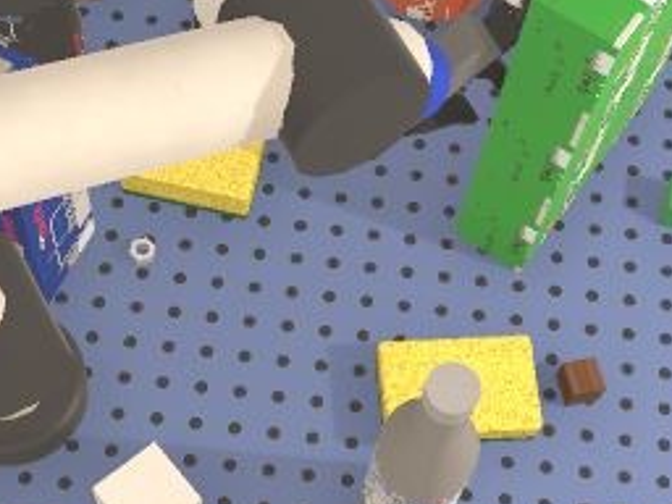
For this image, determine the depth of the surface at (x=208, y=137). (in cm) Reply in plain English. Answer: The surface at (x=208, y=137) has a depth from the camera of 69.4 cm.
For this image, determine the depth of the surface at (x=103, y=69). (in cm) Reply in plain English. Answer: The surface at (x=103, y=69) has a depth from the camera of 67.1 cm.
For this image, determine the depth of the surface at (x=458, y=177). (in cm) Reply in plain English. Answer: The surface at (x=458, y=177) has a depth from the camera of 105.9 cm.
